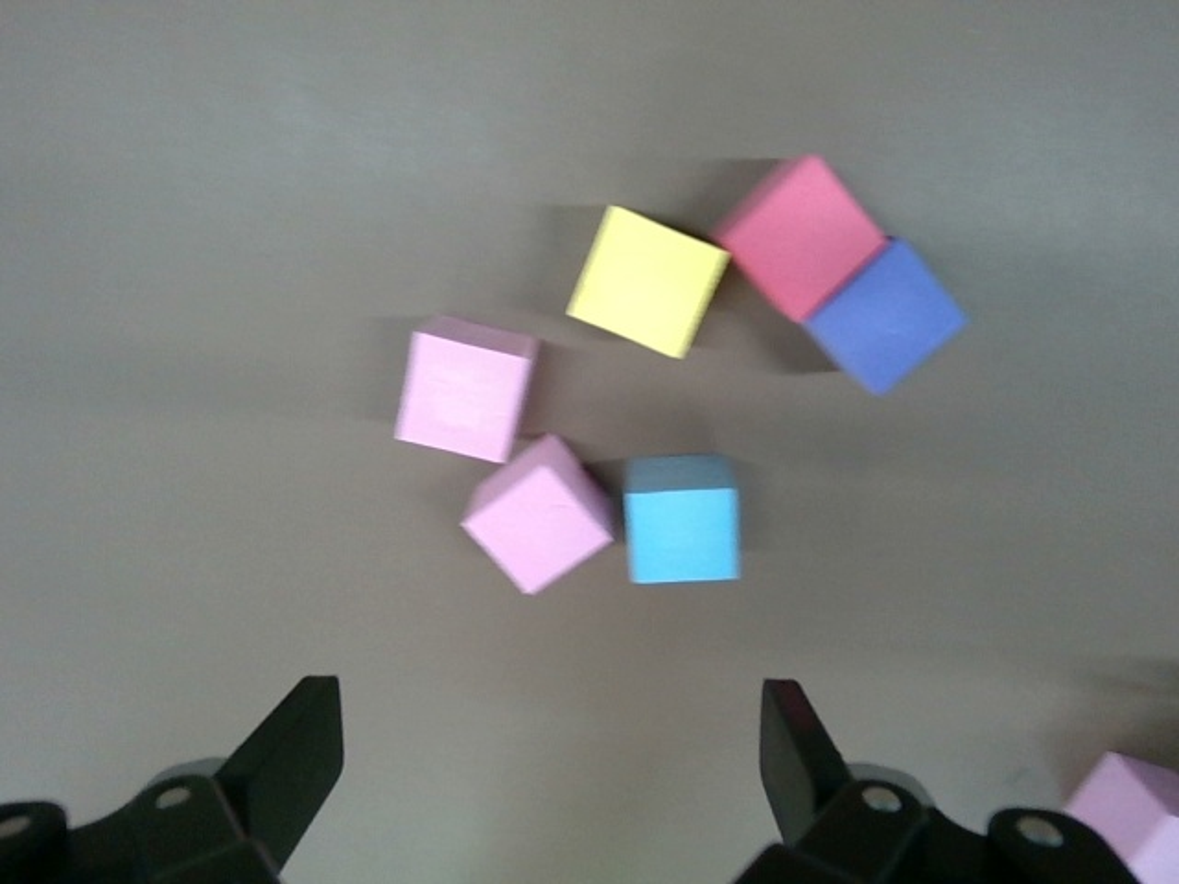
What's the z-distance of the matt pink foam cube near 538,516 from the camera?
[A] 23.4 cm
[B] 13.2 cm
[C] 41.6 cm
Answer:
C
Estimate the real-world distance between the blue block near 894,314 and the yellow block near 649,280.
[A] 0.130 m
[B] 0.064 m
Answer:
A
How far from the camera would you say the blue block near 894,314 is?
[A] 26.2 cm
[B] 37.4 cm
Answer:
B
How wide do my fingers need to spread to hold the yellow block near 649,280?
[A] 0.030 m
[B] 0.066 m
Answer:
B
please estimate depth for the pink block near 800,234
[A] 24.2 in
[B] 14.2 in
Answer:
B
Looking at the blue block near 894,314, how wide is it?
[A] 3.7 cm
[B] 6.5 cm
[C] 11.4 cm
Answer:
B
